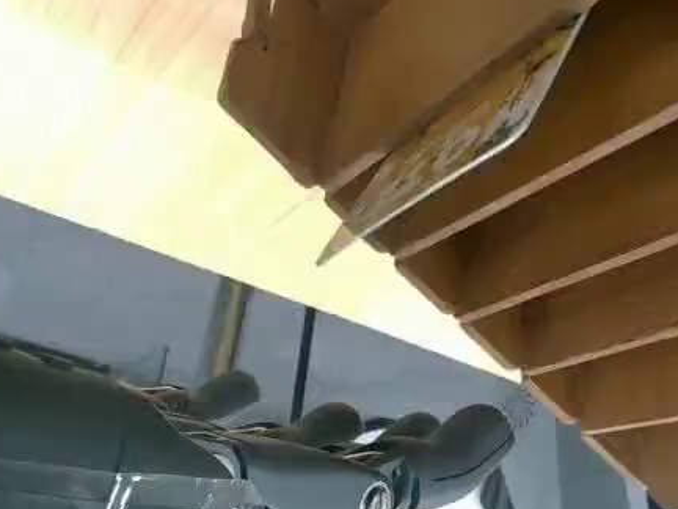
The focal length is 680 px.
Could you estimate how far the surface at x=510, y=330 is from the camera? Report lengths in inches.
Maybe 7.3 in.
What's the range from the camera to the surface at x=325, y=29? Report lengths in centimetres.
It's 18.9 cm away.
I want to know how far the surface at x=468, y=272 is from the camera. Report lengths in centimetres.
Close to 17.8 cm.
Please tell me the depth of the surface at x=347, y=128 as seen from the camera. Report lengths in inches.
The depth is 6.6 in.
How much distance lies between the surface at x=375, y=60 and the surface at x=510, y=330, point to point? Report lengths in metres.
About 0.081 m.
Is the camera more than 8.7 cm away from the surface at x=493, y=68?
Yes.
